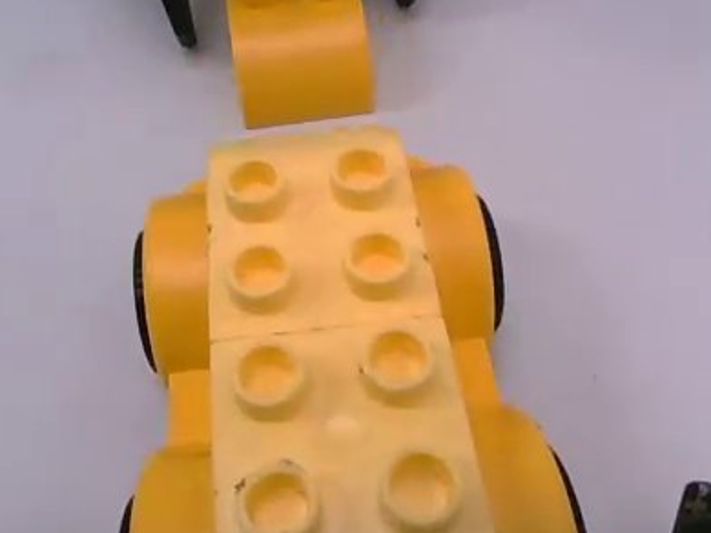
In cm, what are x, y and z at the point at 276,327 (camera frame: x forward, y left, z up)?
(9.6, 1.1, -0.8)

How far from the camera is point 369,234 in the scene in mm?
100

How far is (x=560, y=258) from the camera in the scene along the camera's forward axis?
149mm

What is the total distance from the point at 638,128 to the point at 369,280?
0.342ft

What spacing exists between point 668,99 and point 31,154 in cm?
15.5

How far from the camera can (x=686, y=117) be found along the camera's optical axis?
17.2cm

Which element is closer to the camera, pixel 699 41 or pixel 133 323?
pixel 133 323

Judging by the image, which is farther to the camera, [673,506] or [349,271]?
[673,506]

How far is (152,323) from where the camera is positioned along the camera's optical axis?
0.11 meters

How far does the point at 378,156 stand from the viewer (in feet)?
0.36

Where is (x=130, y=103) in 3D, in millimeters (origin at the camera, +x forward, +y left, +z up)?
(179, 57, 42)

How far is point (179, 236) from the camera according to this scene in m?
0.11

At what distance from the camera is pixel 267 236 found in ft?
0.34

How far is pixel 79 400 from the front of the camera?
0.434ft

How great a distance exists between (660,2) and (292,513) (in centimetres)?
17.9

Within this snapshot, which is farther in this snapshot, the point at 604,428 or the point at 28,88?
the point at 28,88

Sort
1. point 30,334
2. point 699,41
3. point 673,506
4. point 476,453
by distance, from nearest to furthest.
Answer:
point 476,453 → point 673,506 → point 30,334 → point 699,41

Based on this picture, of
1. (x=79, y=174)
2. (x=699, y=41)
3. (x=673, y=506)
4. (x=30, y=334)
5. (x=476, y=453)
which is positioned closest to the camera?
(x=476, y=453)

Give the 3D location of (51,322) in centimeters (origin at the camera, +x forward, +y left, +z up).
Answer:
(14.2, 6.2, -1.1)

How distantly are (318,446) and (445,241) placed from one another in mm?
42

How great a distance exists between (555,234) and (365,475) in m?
0.09

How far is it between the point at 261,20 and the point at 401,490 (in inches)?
4.68

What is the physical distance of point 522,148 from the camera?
0.550 feet
